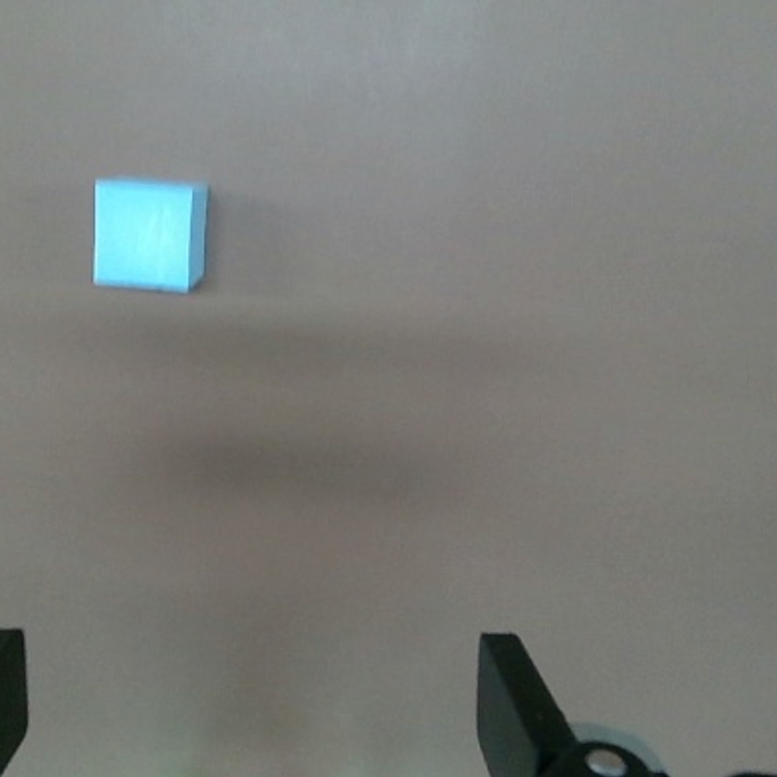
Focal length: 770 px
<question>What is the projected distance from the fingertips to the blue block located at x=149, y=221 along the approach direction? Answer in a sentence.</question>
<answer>In the gripper's forward direction, the gap from the tips to the blue block located at x=149, y=221 measures 31.0 centimeters.</answer>
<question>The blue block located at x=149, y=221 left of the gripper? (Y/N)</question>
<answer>Y</answer>
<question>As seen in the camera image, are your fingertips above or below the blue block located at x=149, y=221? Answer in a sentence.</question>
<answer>The fingertips appear below the blue block located at x=149, y=221 in the camera image.</answer>
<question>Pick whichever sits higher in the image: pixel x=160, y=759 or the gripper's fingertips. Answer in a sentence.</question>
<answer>The gripper's fingertips are higher in the image.</answer>
